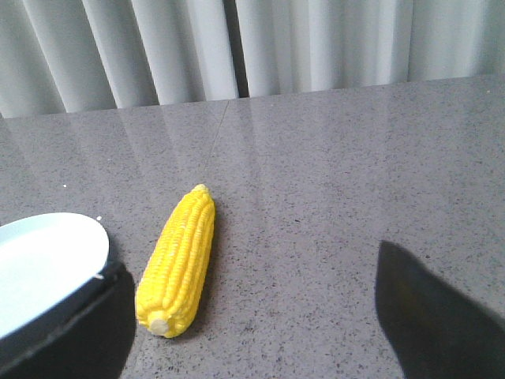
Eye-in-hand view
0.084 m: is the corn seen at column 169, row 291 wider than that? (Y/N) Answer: N
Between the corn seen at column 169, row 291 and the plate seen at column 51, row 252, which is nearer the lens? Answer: That would be the corn.
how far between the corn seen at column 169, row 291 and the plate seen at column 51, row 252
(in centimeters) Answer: Estimated: 19.2 cm.
